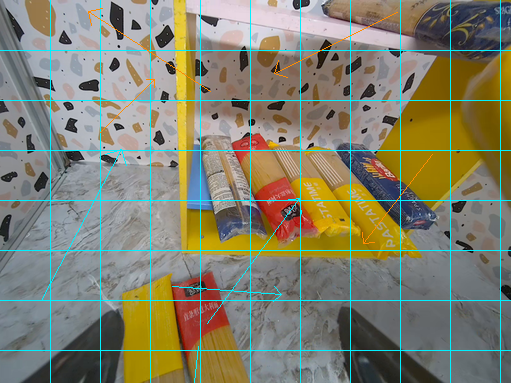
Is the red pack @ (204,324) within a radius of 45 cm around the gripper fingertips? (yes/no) yes
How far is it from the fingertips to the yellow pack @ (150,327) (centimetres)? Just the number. 31.3
